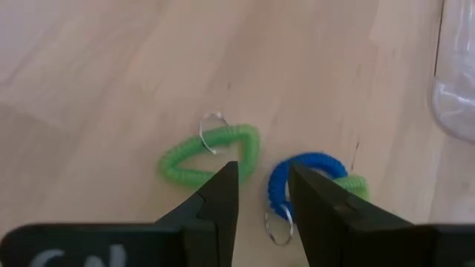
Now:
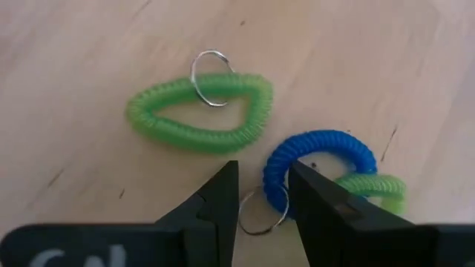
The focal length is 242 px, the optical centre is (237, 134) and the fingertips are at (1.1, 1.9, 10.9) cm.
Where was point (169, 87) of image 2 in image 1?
[185, 145]
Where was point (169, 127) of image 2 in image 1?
[190, 175]
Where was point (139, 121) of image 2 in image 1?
[168, 174]
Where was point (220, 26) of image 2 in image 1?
[213, 93]
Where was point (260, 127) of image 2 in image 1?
[255, 161]
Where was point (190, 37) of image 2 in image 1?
[193, 103]
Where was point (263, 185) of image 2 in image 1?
[269, 203]
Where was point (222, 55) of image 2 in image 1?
[219, 115]
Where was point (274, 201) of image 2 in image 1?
[280, 212]
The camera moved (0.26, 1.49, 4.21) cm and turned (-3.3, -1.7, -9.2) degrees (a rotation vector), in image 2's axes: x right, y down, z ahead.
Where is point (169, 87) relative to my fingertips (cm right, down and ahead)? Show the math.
In image 1: (185, 145)
Lens distortion: small
With the camera's turn undone = (185, 145) rotated by (3.3, 1.7, 9.2) degrees = (192, 123)
Shift in y = 123 - 87 = 36 px
Pixels from centre = 123 - 134 = -11 px
Depth = (focal length · move down - pixels from centre · move ahead) / shift = (242 · 1.49 - (-11) · 4.21) / 36 = (360.58 - (-46.31)) / 36 = 406.89 / 36 = 11.3 cm
Right of the camera = (x - centre x) · depth / focal length = (169 - 237) · 11.3 / 242 = -3.2 cm
Down from the camera = (y - centre y) · depth / focal length = (87 - 134) · 11.3 / 242 = -2.2 cm
From the fingertips = (right, down, depth) - fingertips = (-3.2, -2.2, 11.3) - (1.1, 1.9, 10.9) = (-4.3, -4.1, 0.4) cm
Between the fingers? no
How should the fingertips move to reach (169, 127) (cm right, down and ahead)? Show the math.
In image 1: (190, 175)
Lens distortion: small
With the camera's turn undone = (190, 175) rotated by (3.3, 1.7, 9.2) degrees = (193, 153)
Shift in y = 153 - 127 = 26 px
Pixels from centre = 153 - 134 = 19 px
Depth = (focal length · move down - pixels from centre · move ahead) / shift = (242 · 1.49 - 19 · 4.21) / 26 = (360.58 - 79.99) / 26 = 280.59 / 26 = 10.8 cm
Right of the camera = (x - centre x) · depth / focal length = (169 - 237) · 10.8 / 242 = -3.0 cm
Down from the camera = (y - centre y) · depth / focal length = (127 - 134) · 10.8 / 242 = -0.3 cm
From the fingertips = (right, down, depth) - fingertips = (-3.0, -0.3, 10.8) - (1.1, 1.9, 10.9) = (-4.1, -2.2, -0.1) cm
Between the fingers? no
